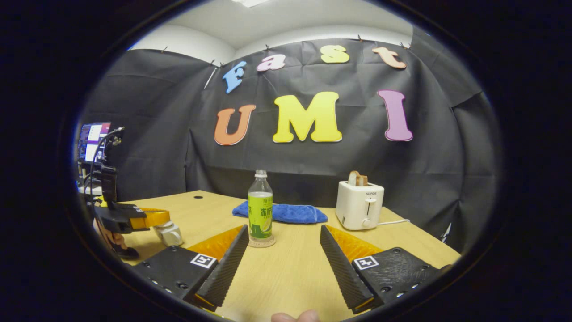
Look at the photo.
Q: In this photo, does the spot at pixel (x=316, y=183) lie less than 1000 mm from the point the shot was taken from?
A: Yes.
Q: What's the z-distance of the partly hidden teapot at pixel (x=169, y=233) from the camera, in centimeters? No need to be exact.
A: 22
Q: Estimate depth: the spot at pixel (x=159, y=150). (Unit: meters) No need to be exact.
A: 0.78
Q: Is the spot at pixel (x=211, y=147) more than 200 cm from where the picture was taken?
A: No.
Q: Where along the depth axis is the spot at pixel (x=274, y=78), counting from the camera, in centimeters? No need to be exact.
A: 77
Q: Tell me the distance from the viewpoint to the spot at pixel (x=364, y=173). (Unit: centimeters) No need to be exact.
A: 61
